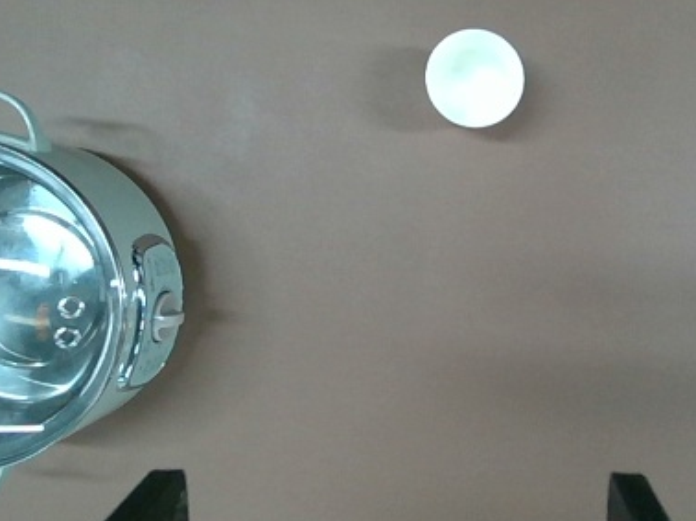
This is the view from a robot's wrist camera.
The distance between the lens and the point at [579, 431] is 0.646 metres.
Comparing the cup at [477, 78] and the point at [201, 34], the smaller distance from the camera belongs to the cup at [477, 78].
The distance between the lens and the point at [418, 350] is 0.655 metres.
